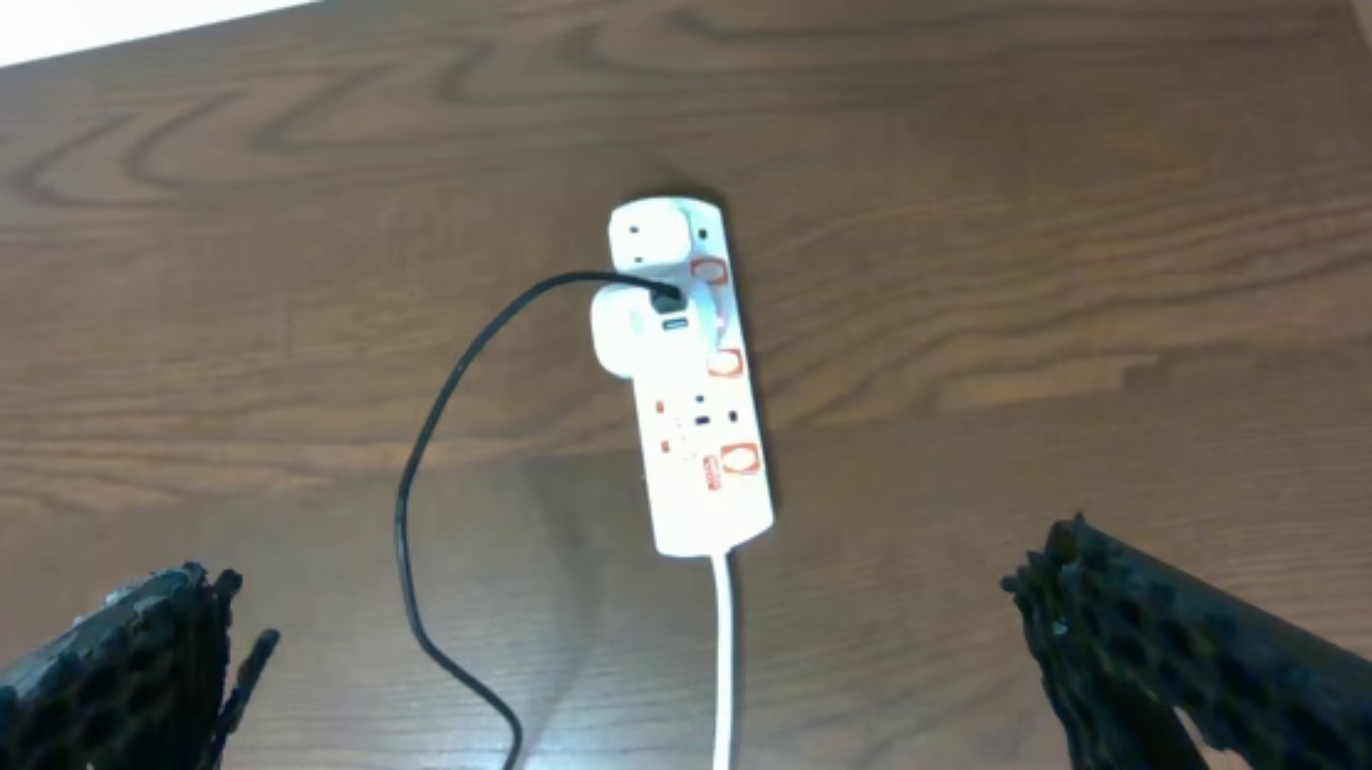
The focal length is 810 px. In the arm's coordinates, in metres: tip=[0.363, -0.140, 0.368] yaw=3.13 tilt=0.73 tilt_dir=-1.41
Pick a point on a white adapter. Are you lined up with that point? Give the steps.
White adapter: pixel (667, 347)
Going straight down, the gripper lands at: (703, 571)
Gap right in the picture ≈ -0.014 m
Gap up in the picture ≈ 0.114 m
Picture right, in the arm's axes = (cos(yaw), sin(yaw)) = (cos(3.13), sin(3.13)) = (-1.000, 0.012)
Picture up, in the arm's axes = (-sin(yaw), cos(yaw)) = (-0.012, -1.000)
Move = gap right × picture right + gap up × picture up = -0.014 × (-1.000, 0.012) + 0.114 × (-0.012, -1.000) = (0.013, -0.114) m
Target = tip + move = (0.363, -0.140) + (0.013, -0.114) = (0.376, -0.254) m
Distance to move = √(0.013² + (-0.114)²) = 0.115 m
Lined up (within 0.02 m)? 0.115 ≥ 0.02, so no
